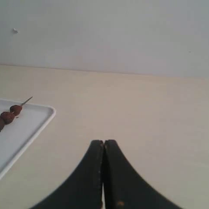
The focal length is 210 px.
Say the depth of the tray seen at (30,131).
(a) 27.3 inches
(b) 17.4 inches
b
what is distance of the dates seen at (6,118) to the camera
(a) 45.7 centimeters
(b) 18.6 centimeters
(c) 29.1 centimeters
a
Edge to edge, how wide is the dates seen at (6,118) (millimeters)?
24 millimeters
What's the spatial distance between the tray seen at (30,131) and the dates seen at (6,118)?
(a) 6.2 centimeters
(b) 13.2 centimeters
a
